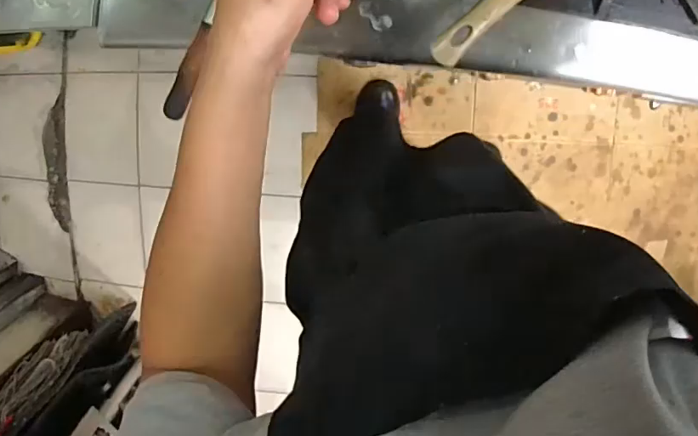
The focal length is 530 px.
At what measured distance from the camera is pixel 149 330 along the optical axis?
0.326 m

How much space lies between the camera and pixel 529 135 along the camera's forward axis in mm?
1246

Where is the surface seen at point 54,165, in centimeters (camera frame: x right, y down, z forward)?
(-85.8, -13.5, 133.5)

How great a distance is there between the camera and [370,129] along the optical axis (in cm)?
75.5

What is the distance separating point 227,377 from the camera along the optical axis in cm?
35.1

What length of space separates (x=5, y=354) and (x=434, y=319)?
4.027 ft

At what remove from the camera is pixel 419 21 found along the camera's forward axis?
511mm

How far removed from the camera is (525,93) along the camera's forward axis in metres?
1.223

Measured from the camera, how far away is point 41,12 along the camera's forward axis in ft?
1.682

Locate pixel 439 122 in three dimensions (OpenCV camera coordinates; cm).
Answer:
(21.7, -23.1, 124.4)

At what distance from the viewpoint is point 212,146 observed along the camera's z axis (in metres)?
0.305

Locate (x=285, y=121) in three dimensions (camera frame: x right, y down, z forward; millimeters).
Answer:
(-163, -241, 1303)

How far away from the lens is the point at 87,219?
1.401 m
